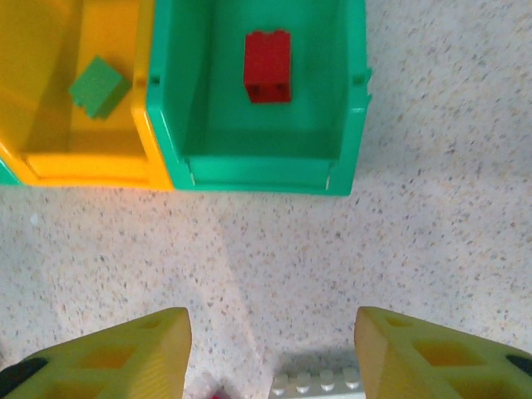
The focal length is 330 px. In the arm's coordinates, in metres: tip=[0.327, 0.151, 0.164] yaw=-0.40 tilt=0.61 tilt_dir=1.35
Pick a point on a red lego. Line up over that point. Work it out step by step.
Red lego: at (267, 58)
Where the gripper would land: (297, 277)
Gap right in the image: about -0.015 m
Gap up in the image: about 0.150 m
Image right, in the arm's axes = (cos(yaw), sin(yaw)) = (cos(-0.40), sin(-0.40)) = (0.921, -0.389)
Image up, in the arm's axes = (-sin(yaw), cos(yaw)) = (0.389, 0.921)
Move = gap right * image right + gap up * image up = -0.015 * (0.921, -0.389) + 0.150 * (0.389, 0.921) = (0.045, 0.144) m
New position = tip + move = (0.327, 0.151) + (0.045, 0.144) = (0.372, 0.295) m
Distance to move = sqrt(0.045^2 + 0.144^2) = 0.151 m
Lined up before the move (within 0.02 m)? 0.151 >= 0.02, so no
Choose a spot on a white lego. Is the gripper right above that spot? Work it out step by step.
White lego: at (327, 386)
Where the gripper would land: (297, 277)
Gap right in the image: about 0.019 m
Gap up in the image: about -0.069 m
Image right, in the arm's axes = (cos(yaw), sin(yaw)) = (cos(-0.40), sin(-0.40)) = (0.921, -0.389)
Image up, in the arm's axes = (-sin(yaw), cos(yaw)) = (0.389, 0.921)
Move = gap right * image right + gap up * image up = 0.019 * (0.921, -0.389) + (-0.069) * (0.389, 0.921) = (-0.009, -0.071) m
New position = tip + move = (0.327, 0.151) + (-0.009, -0.071) = (0.318, 0.080) m
Distance to move = sqrt((-0.009)^2 + (-0.071)^2) = 0.072 m
Lined up (within 0.02 m)? 0.072 >= 0.02, so no
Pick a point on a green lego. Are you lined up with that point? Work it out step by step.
Green lego: at (98, 91)
Where the gripper would land: (297, 277)
Gap right in the image: about -0.152 m
Gap up in the image: about 0.147 m
Image right, in the arm's axes = (cos(yaw), sin(yaw)) = (cos(-0.40), sin(-0.40)) = (0.921, -0.389)
Image up, in the arm's axes = (-sin(yaw), cos(yaw)) = (0.389, 0.921)
Move = gap right * image right + gap up * image up = -0.152 * (0.921, -0.389) + 0.147 * (0.389, 0.921) = (-0.083, 0.195) m
New position = tip + move = (0.327, 0.151) + (-0.083, 0.195) = (0.244, 0.346) m
Distance to move = sqrt((-0.083)^2 + 0.195^2) = 0.212 m
Lined up (within 0.02 m)? 0.212 >= 0.02, so no
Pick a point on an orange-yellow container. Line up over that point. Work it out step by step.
Orange-yellow container: at (52, 145)
Where the gripper would land: (297, 277)
Gap right in the image: about -0.191 m
Gap up in the image: about 0.104 m
Image right, in the arm's axes = (cos(yaw), sin(yaw)) = (cos(-0.40), sin(-0.40)) = (0.921, -0.389)
Image up, in the arm's axes = (-sin(yaw), cos(yaw)) = (0.389, 0.921)
Move = gap right * image right + gap up * image up = -0.191 * (0.921, -0.389) + 0.104 * (0.389, 0.921) = (-0.135, 0.170) m
New position = tip + move = (0.327, 0.151) + (-0.135, 0.170) = (0.192, 0.321) m
Distance to move = sqrt((-0.135)^2 + 0.170^2) = 0.217 m
Lined up before the move (within 0.02 m)? 0.217 >= 0.02, so no
